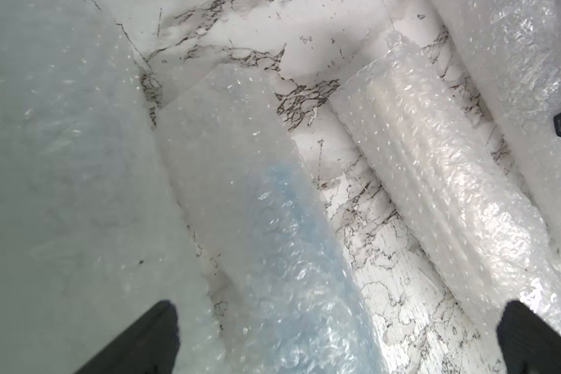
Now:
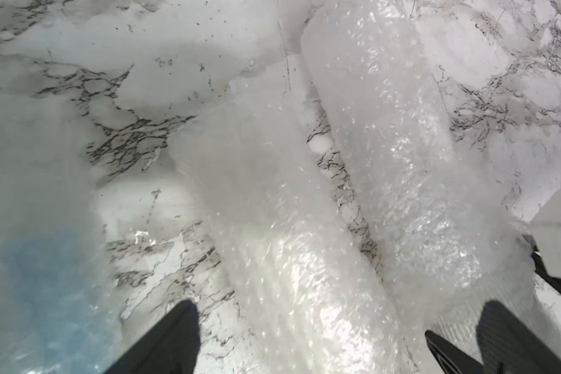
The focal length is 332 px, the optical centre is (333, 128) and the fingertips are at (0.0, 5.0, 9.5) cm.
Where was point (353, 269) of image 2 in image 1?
[502, 176]
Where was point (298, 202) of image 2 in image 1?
[453, 125]
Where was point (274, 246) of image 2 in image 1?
[441, 159]
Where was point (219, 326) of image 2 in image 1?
[384, 244]
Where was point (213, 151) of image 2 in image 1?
[378, 93]
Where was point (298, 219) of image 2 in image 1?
[456, 137]
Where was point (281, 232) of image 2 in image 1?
[444, 148]
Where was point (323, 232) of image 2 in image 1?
[474, 146]
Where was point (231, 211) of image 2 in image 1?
[401, 139]
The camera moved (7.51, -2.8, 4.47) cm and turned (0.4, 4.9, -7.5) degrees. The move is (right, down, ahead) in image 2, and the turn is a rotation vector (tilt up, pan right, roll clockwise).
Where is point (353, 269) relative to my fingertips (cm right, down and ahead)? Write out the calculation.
Match in image 1: (502, 176)
Lens distortion: small
Without the rotation = (502, 176) rotated by (-0.4, -4.9, 7.5) degrees = (460, 196)
Shift in x = 460 − 353 = 107 px
Pixels from centre = 460 − 333 = 127 px
Depth = (focal length × move right − pixels from centre × move ahead) ÷ shift = (332 × 7.51 − 127 × 4.47) ÷ 107 = (2493.32 − 567.69) ÷ 107 = 1925.63 ÷ 107 = 18.0 cm
Right of the camera ≈ 1.1 cm
Down from the camera ≈ 7.1 cm
From the fingertips = (right, down, depth) − fingertips = (1.1, 7.1, 18.0) − (0.0, 5.0, 9.5) = (1.1, 2.1, 8.5) cm
Between the fingers? no
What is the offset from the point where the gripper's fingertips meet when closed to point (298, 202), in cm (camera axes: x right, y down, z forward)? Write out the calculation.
Match in image 1: (453, 125)
Lens distortion: small
Without the rotation = (453, 125) rotated by (-0.4, -4.9, 7.5) degrees = (421, 141)
Shift in x = 421 − 298 = 123 px
Pixels from centre = 421 − 333 = 88 px
Depth = (focal length × move right − pixels from centre × move ahead) ÷ shift = (332 × 7.51 − 88 × 4.47) ÷ 123 = (2493.32 − 393.36) ÷ 123 = 2099.96 ÷ 123 = 17.1 cm
Right of the camera ≈ -1.8 cm
Down from the camera ≈ 3.6 cm
From the fingertips = (right, down, depth) − fingertips = (-1.8, 3.6, 17.1) − (0.0, 5.0, 9.5) = (-1.8, -1.4, 7.6) cm
Between the fingers? no
